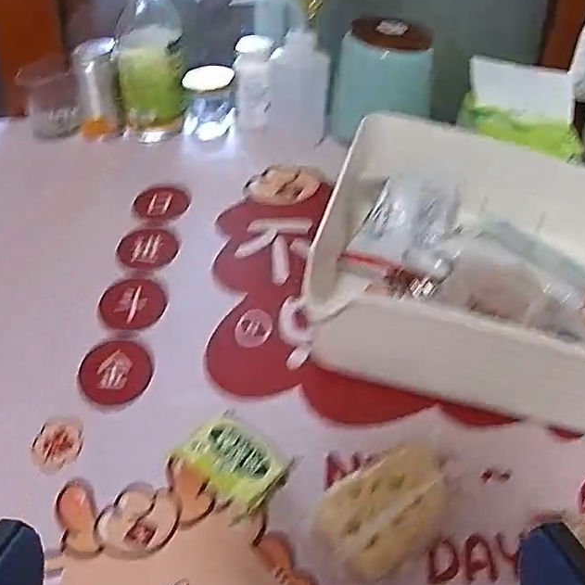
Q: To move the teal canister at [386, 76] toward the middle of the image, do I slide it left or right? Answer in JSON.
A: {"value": "left"}
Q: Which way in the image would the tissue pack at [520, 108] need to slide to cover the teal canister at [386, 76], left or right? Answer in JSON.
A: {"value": "left"}
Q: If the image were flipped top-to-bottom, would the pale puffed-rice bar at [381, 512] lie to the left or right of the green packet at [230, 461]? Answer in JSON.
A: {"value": "right"}
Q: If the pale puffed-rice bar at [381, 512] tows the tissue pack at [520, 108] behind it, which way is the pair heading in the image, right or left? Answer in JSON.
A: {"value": "left"}
